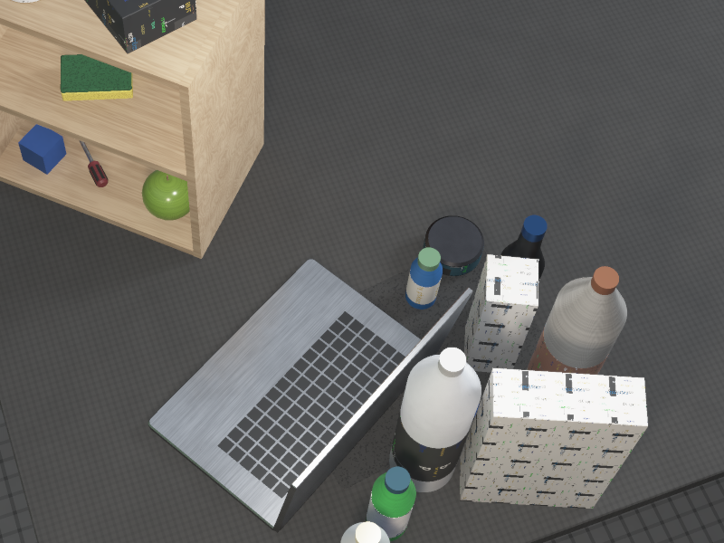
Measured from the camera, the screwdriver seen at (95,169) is one hundred eighty-seven centimetres away.
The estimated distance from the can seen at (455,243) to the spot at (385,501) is forty-four centimetres.
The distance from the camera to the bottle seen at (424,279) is one hundred seventy-six centimetres.
